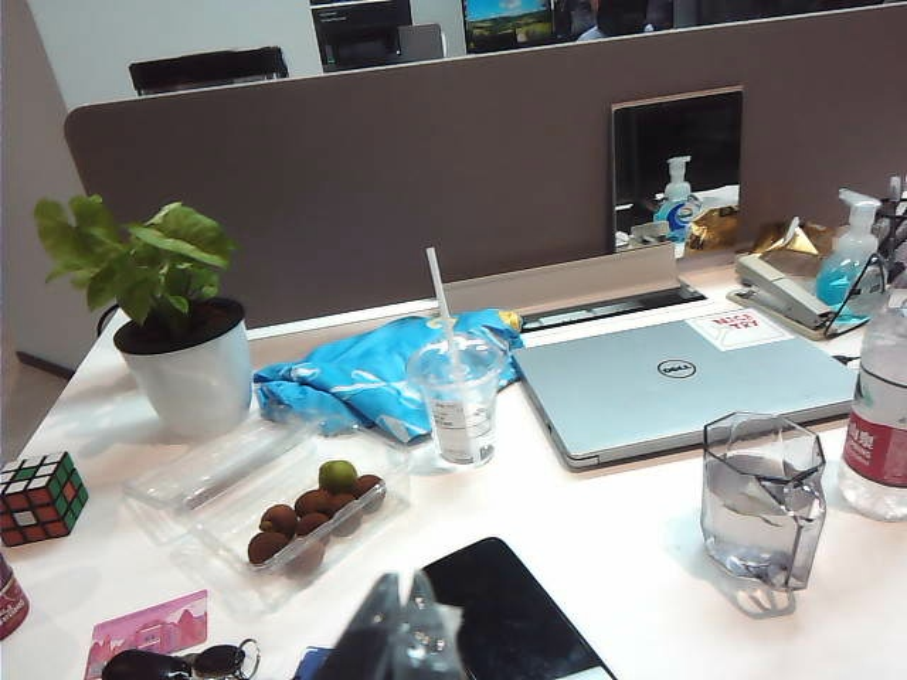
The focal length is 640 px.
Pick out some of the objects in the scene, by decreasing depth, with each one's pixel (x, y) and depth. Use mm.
- blue plastic bag: [345, 384], 722 mm
- silver Dell laptop: [615, 397], 679 mm
- potted green plant: [184, 344], 660 mm
- clear plastic fruit container: [211, 500], 626 mm
- brown round fruit: [366, 483], 586 mm
- Rubik's cube: [41, 497], 579 mm
- clear plastic cup: [458, 391], 577 mm
- brown round fruit: [319, 500], 565 mm
- brown round fruit: [282, 519], 551 mm
- brown round fruit: [311, 522], 545 mm
- brown round fruit: [349, 524], 526 mm
- brown round fruit: [264, 546], 520 mm
- plastic water bottle: [873, 466], 505 mm
- brown round fruit: [309, 560], 505 mm
- pink card: [180, 624], 497 mm
- black tablet: [512, 628], 452 mm
- clear drinking glass: [764, 505], 433 mm

